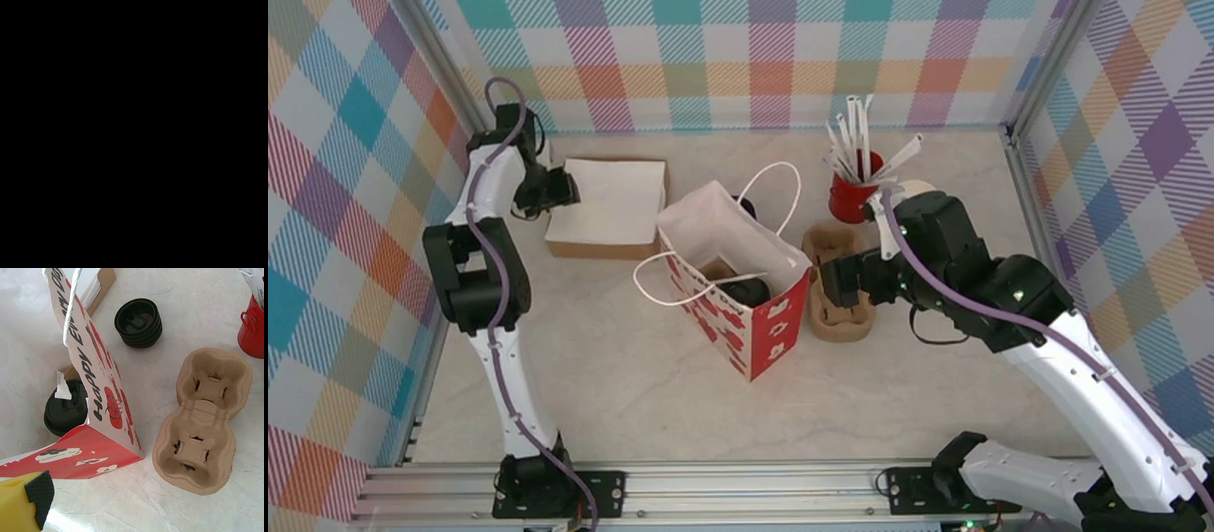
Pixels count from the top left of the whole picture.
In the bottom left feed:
### What's the lateral misalignment of the cardboard cup carrier seen at <202, 417> relative to the jaws?
[A] 0.063 meters to the left
[B] 0.063 meters to the right
[B] 0.063 meters to the right

### What's the camera depth reading for the cardboard cup carrier seen at <202, 417>?
[A] 0.304 meters
[B] 0.115 meters
[C] 0.187 meters
[A] 0.304 meters

